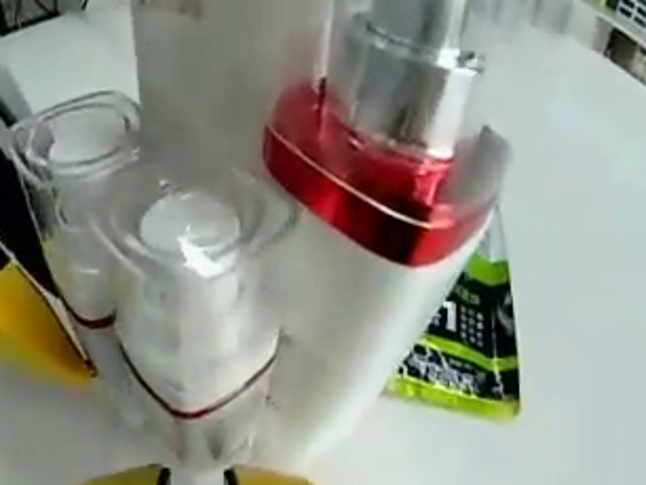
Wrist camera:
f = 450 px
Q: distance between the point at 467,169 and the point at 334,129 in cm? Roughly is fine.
~2 centimeters.

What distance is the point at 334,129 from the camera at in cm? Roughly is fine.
~7 centimeters.

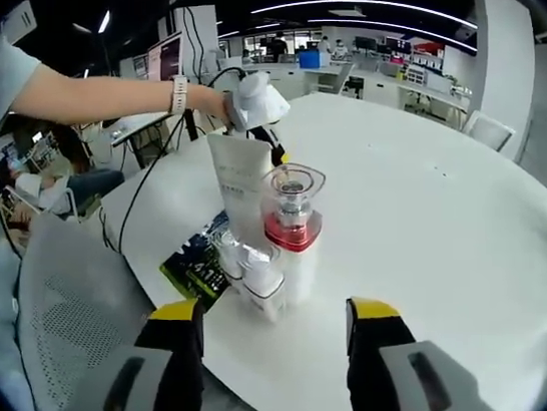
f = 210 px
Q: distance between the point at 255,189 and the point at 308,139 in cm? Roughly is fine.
~45 centimeters.

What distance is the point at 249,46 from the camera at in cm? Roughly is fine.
~437 centimeters.

